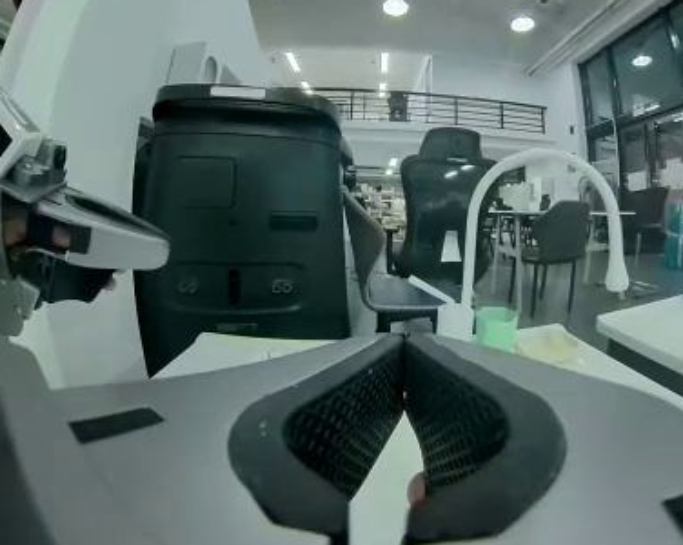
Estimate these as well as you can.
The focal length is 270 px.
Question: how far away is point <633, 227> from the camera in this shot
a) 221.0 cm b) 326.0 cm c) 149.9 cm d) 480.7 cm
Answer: c) 149.9 cm

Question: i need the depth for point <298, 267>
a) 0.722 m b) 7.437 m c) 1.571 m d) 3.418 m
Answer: a) 0.722 m

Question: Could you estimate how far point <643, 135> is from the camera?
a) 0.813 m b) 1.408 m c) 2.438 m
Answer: c) 2.438 m

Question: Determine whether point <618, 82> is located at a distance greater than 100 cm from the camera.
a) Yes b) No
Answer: a) Yes

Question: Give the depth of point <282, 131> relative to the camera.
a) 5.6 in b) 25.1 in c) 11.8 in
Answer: b) 25.1 in

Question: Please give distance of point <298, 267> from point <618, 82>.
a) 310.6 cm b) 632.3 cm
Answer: b) 632.3 cm

